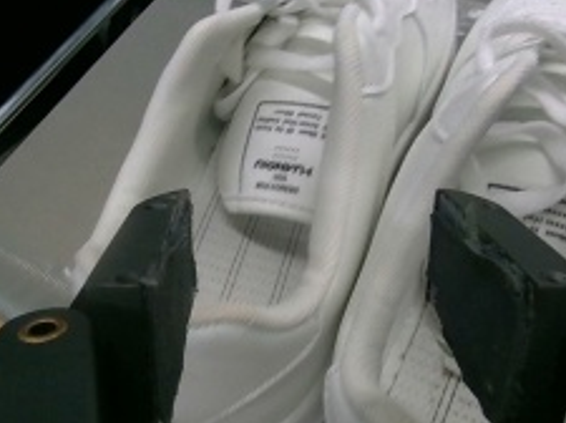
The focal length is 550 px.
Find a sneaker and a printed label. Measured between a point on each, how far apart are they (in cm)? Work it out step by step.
Sneaker: pixel (300, 84), depth ≈ 20.8 cm
Printed label: pixel (290, 124), depth ≈ 20.4 cm
Difference across the image ≈ 1.7 cm
Depth difference = 20.8 − 20.4 = 0.4 cm
Distance = √(difference across the image² + depth difference²) = √(1.7² + 0.4²) = 1.7 cm
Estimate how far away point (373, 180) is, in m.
0.160
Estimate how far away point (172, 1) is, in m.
0.358
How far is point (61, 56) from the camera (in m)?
0.333
